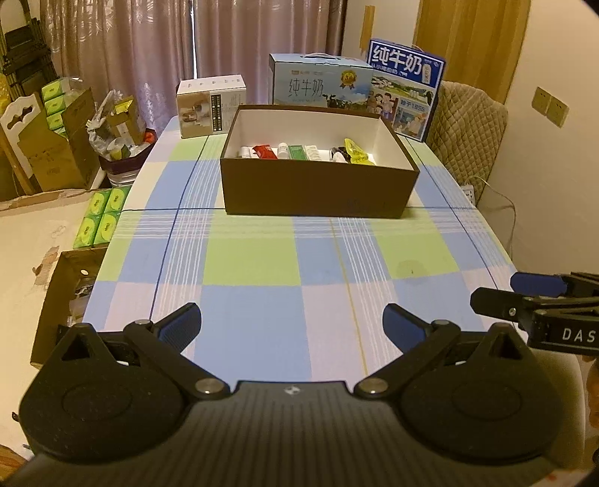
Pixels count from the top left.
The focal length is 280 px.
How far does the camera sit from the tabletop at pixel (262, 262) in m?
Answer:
0.441m
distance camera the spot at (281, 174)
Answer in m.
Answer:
0.449m
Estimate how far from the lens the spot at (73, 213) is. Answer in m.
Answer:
0.870m
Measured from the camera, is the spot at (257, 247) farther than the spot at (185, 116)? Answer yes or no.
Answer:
No
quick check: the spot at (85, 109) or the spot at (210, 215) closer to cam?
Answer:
The spot at (210, 215)
